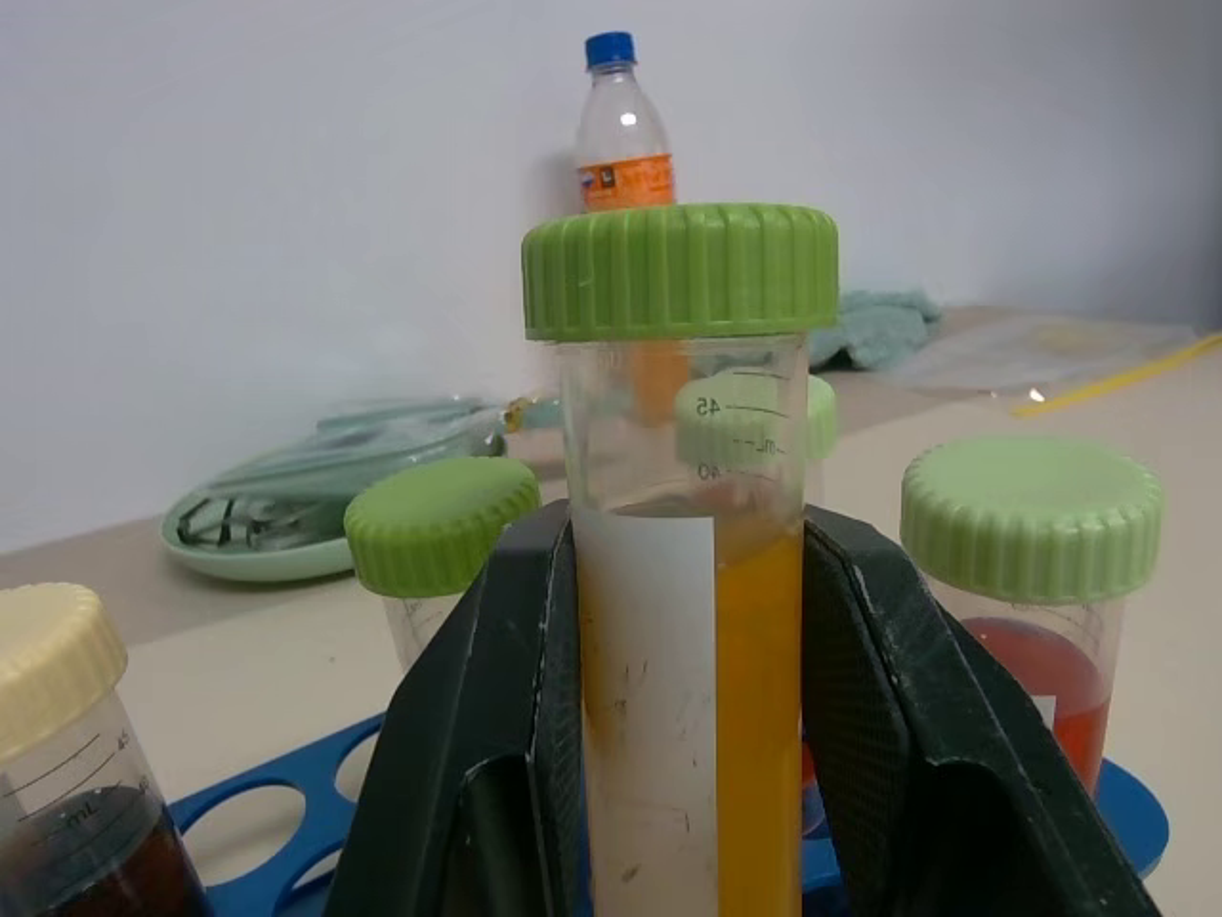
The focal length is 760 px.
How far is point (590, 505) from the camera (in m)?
0.085
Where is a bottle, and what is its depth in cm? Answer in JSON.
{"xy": [625, 170], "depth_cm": 48.5}
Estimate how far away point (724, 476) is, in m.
0.079
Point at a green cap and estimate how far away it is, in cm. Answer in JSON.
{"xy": [1028, 520], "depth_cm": 10.0}
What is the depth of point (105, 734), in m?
0.111
